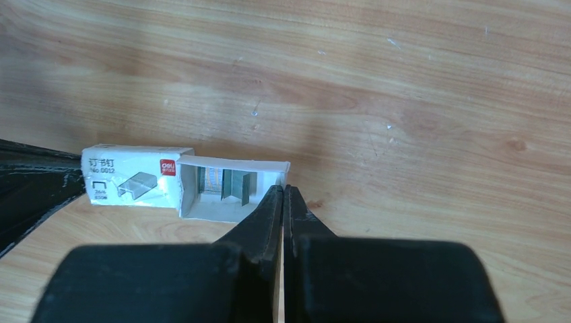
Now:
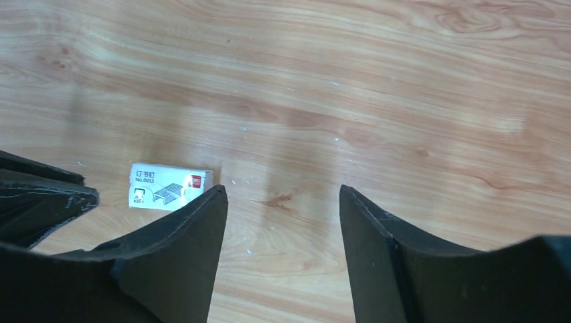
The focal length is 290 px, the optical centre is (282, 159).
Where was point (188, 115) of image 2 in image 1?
[177, 95]
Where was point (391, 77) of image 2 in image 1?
[484, 28]
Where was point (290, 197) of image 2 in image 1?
[321, 204]
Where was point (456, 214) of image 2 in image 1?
[554, 228]
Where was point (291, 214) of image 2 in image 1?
hidden
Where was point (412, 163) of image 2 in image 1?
[498, 160]
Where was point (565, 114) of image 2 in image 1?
out of view
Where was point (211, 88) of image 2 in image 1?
[204, 55]
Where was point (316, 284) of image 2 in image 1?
hidden
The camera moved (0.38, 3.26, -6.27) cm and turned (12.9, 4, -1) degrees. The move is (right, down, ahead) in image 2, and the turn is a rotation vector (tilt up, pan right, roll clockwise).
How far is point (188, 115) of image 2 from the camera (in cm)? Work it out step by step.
In image 1: (177, 95)
Lens distortion: small
Corrected for the turn = (177, 95) rotated by (-12.9, -4, 1) degrees = (157, 158)
Shift in y = 158 − 115 = 43 px
Pixels from centre = 158 − 159 = -1 px
Depth = (focal length × move down − pixels from centre × move ahead) ÷ shift = (290 × 3.26 − (-1) × (-6.27)) ÷ 43 = (945.4 − 6.27) ÷ 43 = 939.13 ÷ 43 = 21.8 cm
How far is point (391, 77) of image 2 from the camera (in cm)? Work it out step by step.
In image 1: (484, 28)
Lens distortion: small
Corrected for the turn = (484, 28) rotated by (-12.9, -4, 1) degrees = (445, 107)
Shift in x = 445 − 391 = 54 px
Pixels from centre = 445 − 282 = 163 px
Depth = (focal length × move right − pixels from centre × move ahead) ÷ shift = (290 × 0.38 − 163 × (-6.27)) ÷ 54 = (110.2 − (-1022.01)) ÷ 54 = 1132.21 ÷ 54 = 21.0 cm
